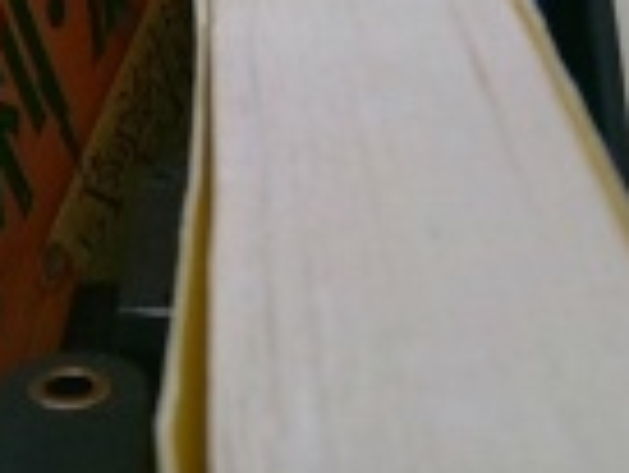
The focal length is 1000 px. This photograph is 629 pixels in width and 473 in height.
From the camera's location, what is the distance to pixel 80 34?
0.127 metres

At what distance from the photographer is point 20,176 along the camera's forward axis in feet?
0.380

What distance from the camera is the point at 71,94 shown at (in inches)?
4.94

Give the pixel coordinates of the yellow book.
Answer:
(392, 185)

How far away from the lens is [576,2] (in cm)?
11.6

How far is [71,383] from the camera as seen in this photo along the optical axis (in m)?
0.076

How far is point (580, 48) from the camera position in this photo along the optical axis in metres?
0.113

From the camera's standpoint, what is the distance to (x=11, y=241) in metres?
0.113

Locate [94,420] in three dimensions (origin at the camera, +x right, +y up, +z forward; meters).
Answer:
(-0.016, -0.013, 0.072)

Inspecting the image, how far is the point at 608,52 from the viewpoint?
10.8cm
